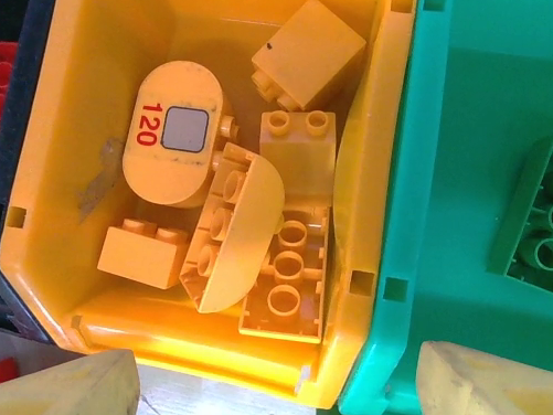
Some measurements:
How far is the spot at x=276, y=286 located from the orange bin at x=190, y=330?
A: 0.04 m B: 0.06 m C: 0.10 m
A: 0.04 m
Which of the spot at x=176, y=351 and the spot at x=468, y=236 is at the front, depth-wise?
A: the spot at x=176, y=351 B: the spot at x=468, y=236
A: the spot at x=176, y=351
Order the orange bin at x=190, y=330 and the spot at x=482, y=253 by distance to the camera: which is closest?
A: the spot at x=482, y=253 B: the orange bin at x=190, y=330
B: the orange bin at x=190, y=330
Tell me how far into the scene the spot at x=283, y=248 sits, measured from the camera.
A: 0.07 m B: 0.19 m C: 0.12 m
B: 0.19 m
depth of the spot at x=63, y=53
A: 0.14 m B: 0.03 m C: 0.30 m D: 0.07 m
A: 0.14 m
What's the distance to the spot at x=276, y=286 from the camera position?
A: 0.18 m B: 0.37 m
A: 0.18 m
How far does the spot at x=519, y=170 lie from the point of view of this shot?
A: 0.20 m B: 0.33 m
A: 0.20 m
